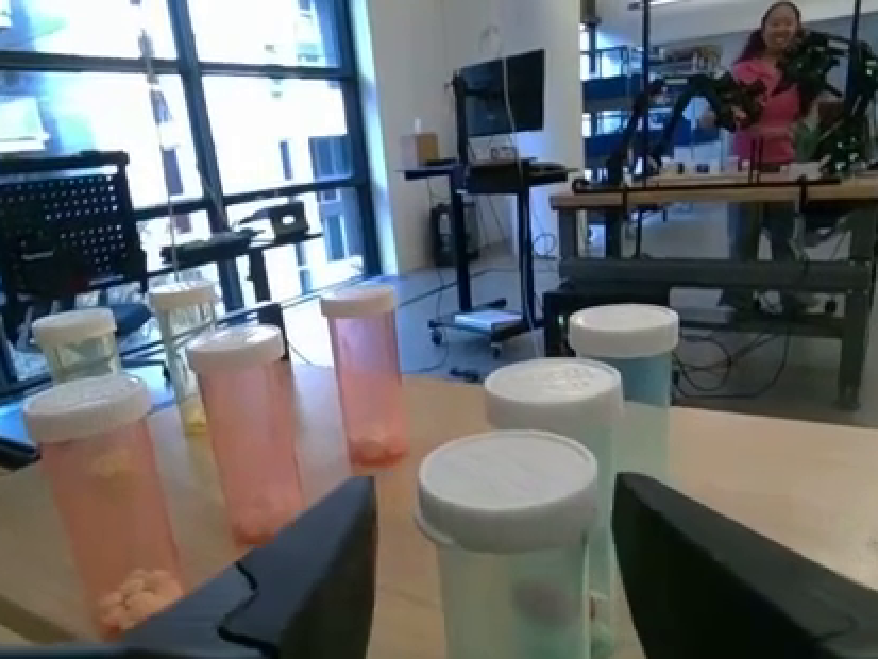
With the origin at the pink white-capped medicine bottle seen at x=237, y=353 and x increasing to the left in the image, is the white cap seen at x=509, y=479's x coordinate positive or negative?

Negative

Camera's view: is leftward or rightward the way to push the white cap seen at x=509, y=479 so it ends up touching the pink white-capped medicine bottle seen at x=237, y=353?

Leftward

If the robot must leave behind whichever item appears nearer the top of the photo, which of the white cap seen at x=509, y=479 or the pink white-capped medicine bottle seen at x=237, y=353 does it take?

The white cap

Would `dist(the white cap seen at x=509, y=479) > dist(the pink white-capped medicine bottle seen at x=237, y=353)` evaluate to true, with dist measured from the camera?

No

